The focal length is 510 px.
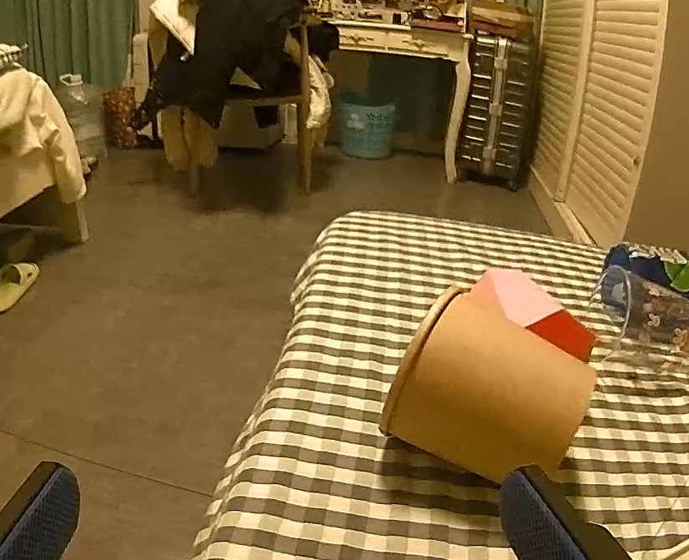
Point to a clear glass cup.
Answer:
(655,327)

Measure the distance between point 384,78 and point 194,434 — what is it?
2139 mm

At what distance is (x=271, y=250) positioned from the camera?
1.602 meters

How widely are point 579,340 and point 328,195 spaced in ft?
5.986

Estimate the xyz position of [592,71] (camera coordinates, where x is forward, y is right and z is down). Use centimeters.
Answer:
(162.3, 92.2, -77.3)

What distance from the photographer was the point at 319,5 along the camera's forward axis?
2.273 m

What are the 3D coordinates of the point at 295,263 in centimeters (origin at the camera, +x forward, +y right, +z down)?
(153.7, -14.6, -5.0)

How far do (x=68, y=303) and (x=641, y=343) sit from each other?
133.9 centimetres

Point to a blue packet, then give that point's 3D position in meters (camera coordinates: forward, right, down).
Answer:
(663, 269), at (0.378, 0.273, -0.015)

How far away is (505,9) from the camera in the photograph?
2080 millimetres

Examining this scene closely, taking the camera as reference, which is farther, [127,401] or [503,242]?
[127,401]

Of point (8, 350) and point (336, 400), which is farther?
point (8, 350)

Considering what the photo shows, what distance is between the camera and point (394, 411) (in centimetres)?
23.7

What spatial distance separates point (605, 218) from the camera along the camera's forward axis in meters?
1.431

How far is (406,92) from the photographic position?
250.4 centimetres

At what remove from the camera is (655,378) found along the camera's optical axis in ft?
1.115

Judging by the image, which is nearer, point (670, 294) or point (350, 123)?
point (670, 294)

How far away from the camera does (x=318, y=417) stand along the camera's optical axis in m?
0.284

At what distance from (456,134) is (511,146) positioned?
0.265m
